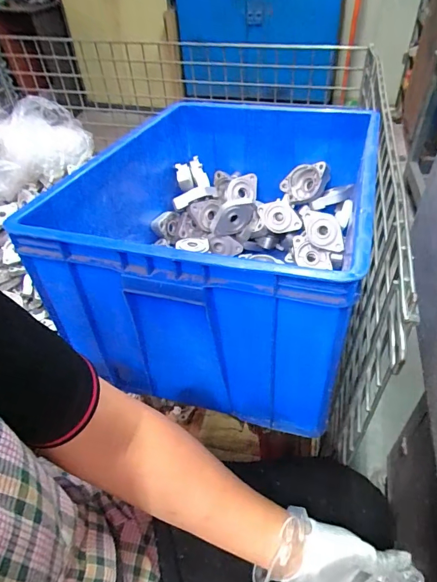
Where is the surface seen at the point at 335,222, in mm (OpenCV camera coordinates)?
(228, -134, 754)

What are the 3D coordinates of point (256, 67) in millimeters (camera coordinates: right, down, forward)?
(110, -636, 1114)

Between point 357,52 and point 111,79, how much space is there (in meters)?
0.728

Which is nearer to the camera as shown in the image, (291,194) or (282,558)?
(282,558)

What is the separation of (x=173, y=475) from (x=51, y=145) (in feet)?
4.251

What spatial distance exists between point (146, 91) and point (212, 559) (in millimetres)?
1230

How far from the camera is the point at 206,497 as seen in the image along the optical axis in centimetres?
38.9

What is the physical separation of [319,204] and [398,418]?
78.0cm

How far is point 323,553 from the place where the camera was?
405mm

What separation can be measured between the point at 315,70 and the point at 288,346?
0.942 metres

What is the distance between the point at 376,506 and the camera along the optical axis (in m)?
0.515

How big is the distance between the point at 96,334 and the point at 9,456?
0.308 m

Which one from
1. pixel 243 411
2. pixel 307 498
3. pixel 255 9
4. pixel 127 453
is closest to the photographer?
pixel 127 453

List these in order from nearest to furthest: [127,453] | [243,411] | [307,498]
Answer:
[127,453]
[307,498]
[243,411]

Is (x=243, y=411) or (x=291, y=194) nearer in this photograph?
(x=243, y=411)

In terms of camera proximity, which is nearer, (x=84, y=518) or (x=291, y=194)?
(x=84, y=518)

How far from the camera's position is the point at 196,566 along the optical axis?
42.3 centimetres

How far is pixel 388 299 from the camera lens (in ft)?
1.285

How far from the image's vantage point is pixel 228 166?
0.895m

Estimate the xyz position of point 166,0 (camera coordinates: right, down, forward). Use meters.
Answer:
(-0.278, -1.584, 2.161)

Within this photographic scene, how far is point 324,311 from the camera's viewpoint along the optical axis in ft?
1.300

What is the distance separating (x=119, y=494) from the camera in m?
0.383

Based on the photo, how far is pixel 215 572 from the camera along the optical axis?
0.427 meters
